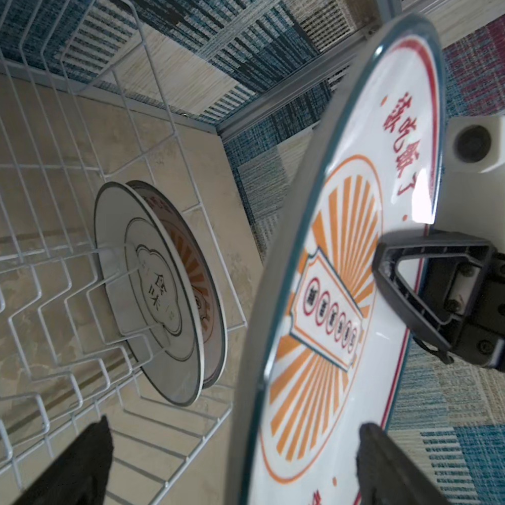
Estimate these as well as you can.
If I push the dish rack at (17, 280) from its right side, will it move away from the centre or toward the centre of the photo? Format: JSON
Answer:
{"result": "away from the centre"}
If I pad the canvas so the dish rack at (17, 280) ends up centred, which side needs no padding, left or right? Format: JSON
Answer:
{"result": "right"}
